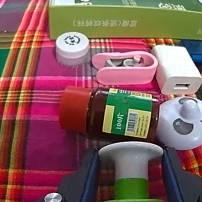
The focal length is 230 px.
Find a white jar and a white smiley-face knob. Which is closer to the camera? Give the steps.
White jar: at (72, 47), depth: about 17.0 cm
White smiley-face knob: at (185, 124), depth: about 13.7 cm
Compare the depths: 13.7 < 17.0
Closer: white smiley-face knob
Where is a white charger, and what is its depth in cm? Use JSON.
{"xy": [176, 73], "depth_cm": 16.7}
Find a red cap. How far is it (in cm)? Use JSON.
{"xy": [74, 110], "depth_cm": 12.4}
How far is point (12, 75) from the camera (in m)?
0.166
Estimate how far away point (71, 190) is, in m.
0.083
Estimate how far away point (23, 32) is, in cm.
20.0
